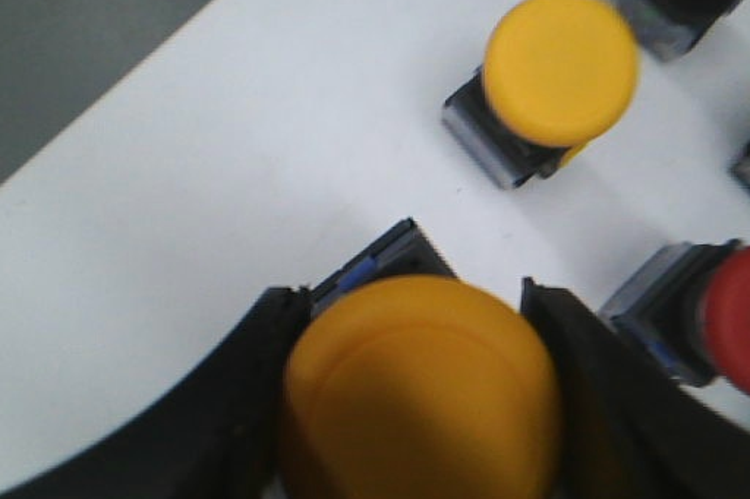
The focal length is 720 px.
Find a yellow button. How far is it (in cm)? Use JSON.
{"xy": [561, 56], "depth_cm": 17.2}
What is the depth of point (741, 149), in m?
0.251
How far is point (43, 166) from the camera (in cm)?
23.4
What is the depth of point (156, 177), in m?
0.236
